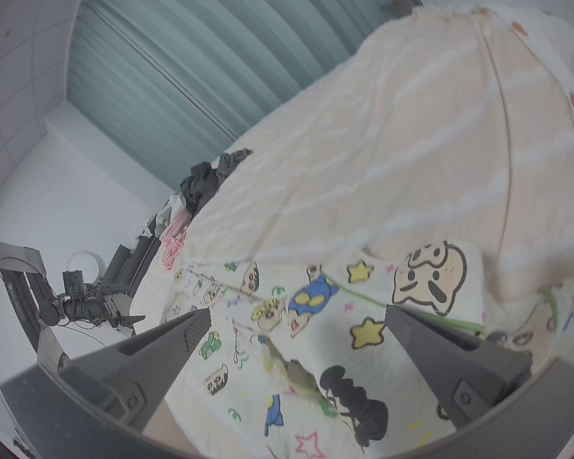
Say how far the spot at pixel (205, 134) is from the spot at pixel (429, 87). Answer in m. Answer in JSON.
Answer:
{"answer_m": 1.990}
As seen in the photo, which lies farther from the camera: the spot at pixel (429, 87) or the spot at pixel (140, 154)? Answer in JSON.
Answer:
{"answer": "spot at pixel (140, 154)"}
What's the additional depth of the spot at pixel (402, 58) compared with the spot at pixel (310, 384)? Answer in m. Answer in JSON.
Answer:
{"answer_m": 0.061}
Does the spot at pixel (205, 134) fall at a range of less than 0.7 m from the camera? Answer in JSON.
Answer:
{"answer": false}
